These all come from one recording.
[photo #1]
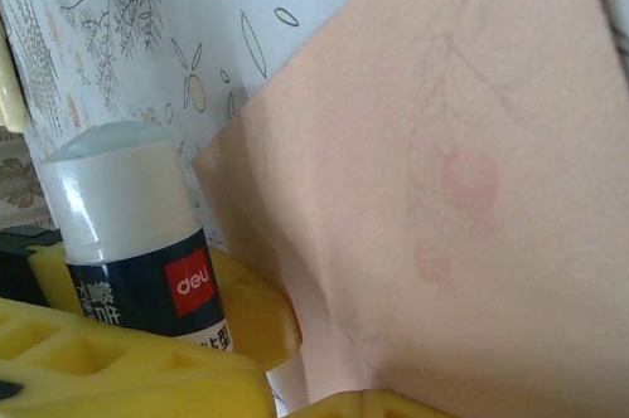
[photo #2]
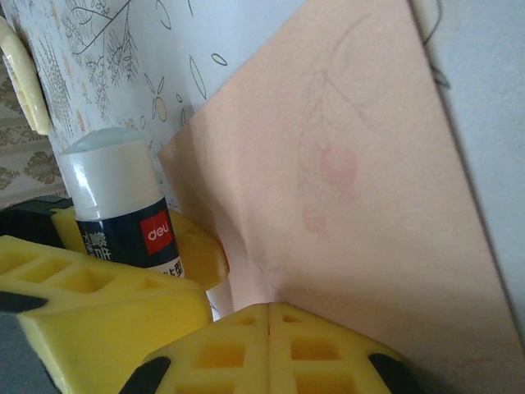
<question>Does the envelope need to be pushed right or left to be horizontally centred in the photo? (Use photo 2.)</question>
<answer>left</answer>
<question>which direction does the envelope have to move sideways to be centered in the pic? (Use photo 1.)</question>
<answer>left</answer>
